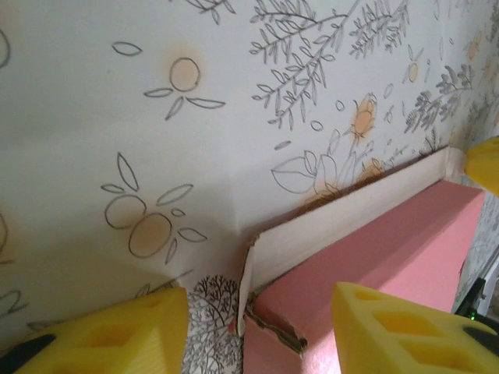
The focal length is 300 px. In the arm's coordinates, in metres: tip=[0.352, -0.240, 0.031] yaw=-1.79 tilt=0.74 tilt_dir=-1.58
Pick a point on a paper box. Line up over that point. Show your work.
Paper box: at (408, 253)
Spot straight below the gripper: (227, 277)
Gap right in the picture ≈ 0.080 m
Gap up in the picture ≈ -0.011 m, after correcting for the viewing angle (in raw pixels, the point is above the landing spot)
Picture right, in the arm's axes = (cos(yaw), sin(yaw)) = (cos(-1.79), sin(-1.79)) = (-0.217, -0.976)
Picture up, in the arm's axes = (-sin(yaw), cos(yaw)) = (0.976, -0.217)
Move = gap right × picture right + gap up × picture up = 0.080 × (-0.217, -0.976) + (-0.011) × (0.976, -0.217) = (-0.028, -0.076) m
New position = tip + move = (0.352, -0.240) + (-0.028, -0.076) = (0.324, -0.316) m
Length of the move = √((-0.028)² + (-0.076)²) = 0.081 m
Lined up to begin with (within 0.02 m)? 0.081 ≥ 0.02, so no
